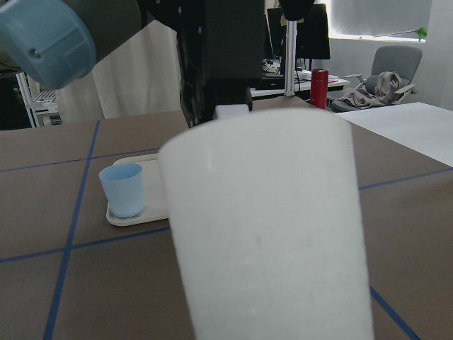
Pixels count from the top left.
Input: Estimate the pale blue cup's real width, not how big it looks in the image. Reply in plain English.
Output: Width-wise, the pale blue cup comes in at 66 millimetres.
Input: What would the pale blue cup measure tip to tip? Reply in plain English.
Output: The longest side of the pale blue cup is approximately 100 millimetres.
